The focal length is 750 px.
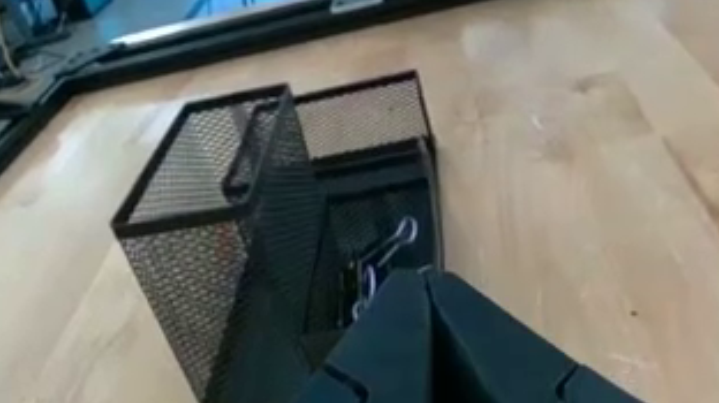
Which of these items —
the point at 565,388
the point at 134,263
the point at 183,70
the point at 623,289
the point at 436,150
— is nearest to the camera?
the point at 565,388

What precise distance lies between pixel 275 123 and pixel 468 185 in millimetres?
139

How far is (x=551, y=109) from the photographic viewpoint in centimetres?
45.9

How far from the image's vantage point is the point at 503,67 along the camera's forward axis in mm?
527

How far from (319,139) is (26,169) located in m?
0.282

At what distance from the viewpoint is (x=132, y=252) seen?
26.5 cm

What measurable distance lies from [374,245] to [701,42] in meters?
0.282

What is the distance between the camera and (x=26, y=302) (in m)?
0.426

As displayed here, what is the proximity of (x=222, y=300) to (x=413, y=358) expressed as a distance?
0.216 meters

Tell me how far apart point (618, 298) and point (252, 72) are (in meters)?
0.434

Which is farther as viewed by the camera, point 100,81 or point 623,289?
point 100,81

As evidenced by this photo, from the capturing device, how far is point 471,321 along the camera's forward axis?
0.287ft

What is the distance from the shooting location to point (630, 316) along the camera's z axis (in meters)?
0.298

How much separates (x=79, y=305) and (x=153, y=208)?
6.18 inches

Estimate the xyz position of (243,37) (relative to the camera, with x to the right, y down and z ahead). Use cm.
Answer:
(-11.0, -15.5, 69.9)

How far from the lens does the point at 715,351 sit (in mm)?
273

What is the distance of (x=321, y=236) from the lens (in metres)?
0.353

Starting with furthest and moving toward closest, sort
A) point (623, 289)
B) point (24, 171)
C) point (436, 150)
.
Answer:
point (24, 171) > point (436, 150) > point (623, 289)

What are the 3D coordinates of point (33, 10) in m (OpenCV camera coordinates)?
(-1.732, -1.016, 3.878)

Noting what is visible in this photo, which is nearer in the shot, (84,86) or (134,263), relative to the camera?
(134,263)

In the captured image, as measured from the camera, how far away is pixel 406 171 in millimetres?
426

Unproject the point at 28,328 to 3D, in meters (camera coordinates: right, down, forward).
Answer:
(-0.179, 0.068, 0.404)
